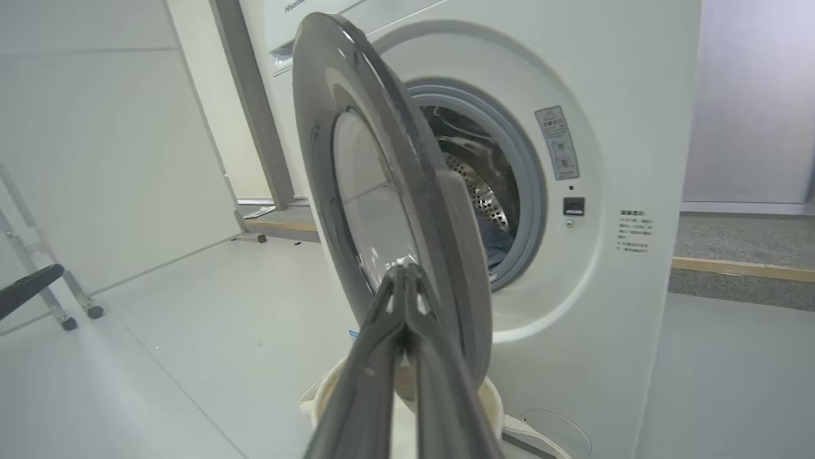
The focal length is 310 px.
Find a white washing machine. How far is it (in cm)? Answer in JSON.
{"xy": [542, 87], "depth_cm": 34.4}
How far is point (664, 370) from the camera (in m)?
0.668
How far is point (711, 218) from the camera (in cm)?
99.7
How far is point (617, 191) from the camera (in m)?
0.325
